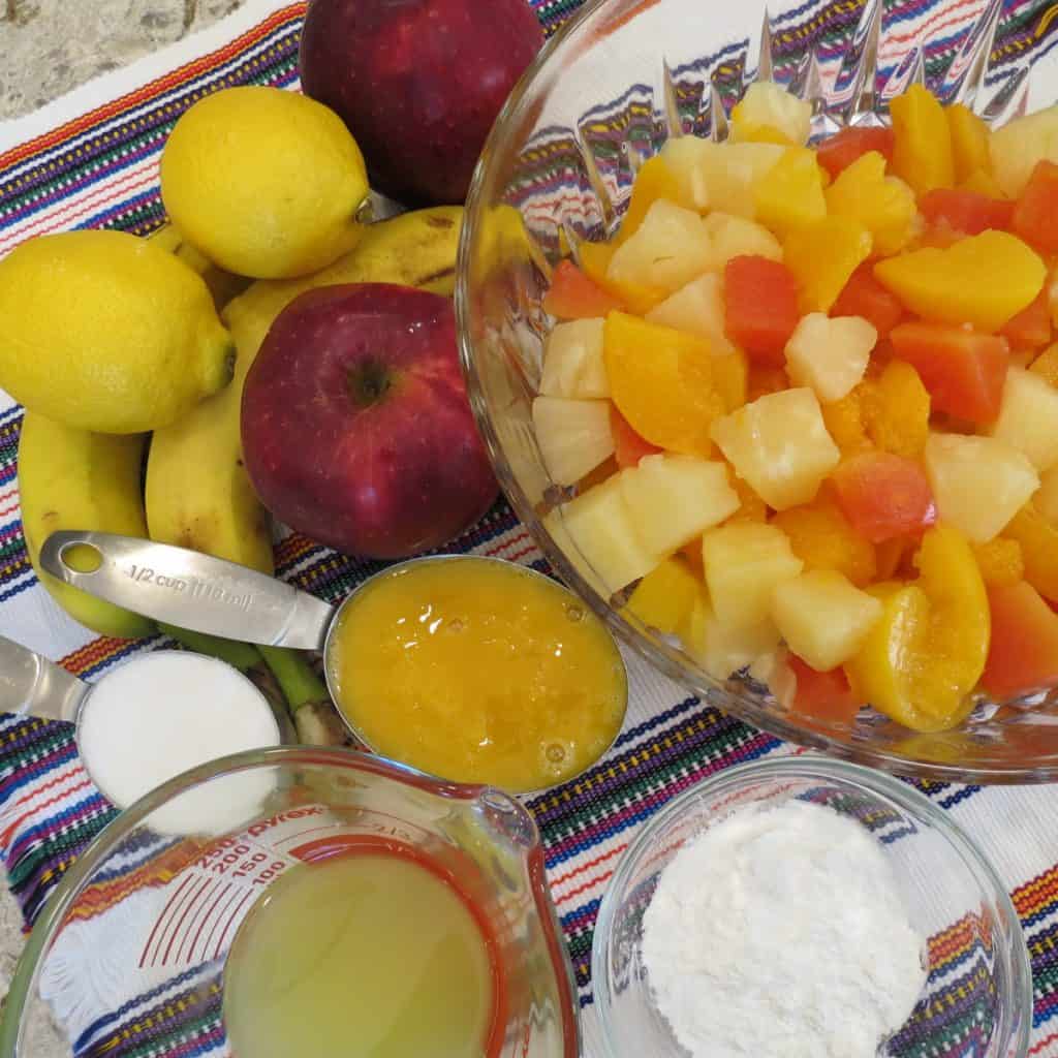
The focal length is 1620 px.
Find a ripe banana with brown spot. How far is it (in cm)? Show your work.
Position in the image: (210, 432)
Edge pixels: (159, 539), (419, 210)
Span in the image = sqrt((419 - 159)^2 + (539 - 210)^2) = 419 px
Actual span ≈ 12.5 cm
Distance from the camera = focal length * actual span / span in the image = 1620 * 12.5 / 419 = 48.3 cm
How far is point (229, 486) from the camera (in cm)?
47.7
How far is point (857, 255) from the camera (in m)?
0.407
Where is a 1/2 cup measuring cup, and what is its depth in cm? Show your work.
Position in the image: (404, 650)
Edge pixels: (44, 548), (624, 713)
Span in the image = sqrt((624 - 44)^2 + (713 - 548)^2) = 603 px
Actual span ≈ 17.5 cm
Distance from the camera = focal length * actual span / span in the image = 1620 * 17.5 / 603 = 47.0 cm
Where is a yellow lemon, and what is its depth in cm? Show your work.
Position in the image: (263, 182)
Edge pixels: (170, 135), (359, 228)
Span in the image = sqrt((359 - 170)^2 + (228 - 135)^2) = 211 px
Actual span ≈ 5.8 cm
Distance from the camera = focal length * actual span / span in the image = 1620 * 5.8 / 211 = 44.5 cm
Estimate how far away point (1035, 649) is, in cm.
39.5
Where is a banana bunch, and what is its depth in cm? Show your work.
Position in the image: (209, 432)
Edge pixels: (43, 581), (456, 207)
Span in the image = sqrt((456 - 43)^2 + (581 - 207)^2) = 557 px
Actual span ≈ 16.5 cm
Distance from the camera = focal length * actual span / span in the image = 1620 * 16.5 / 557 = 48.0 cm
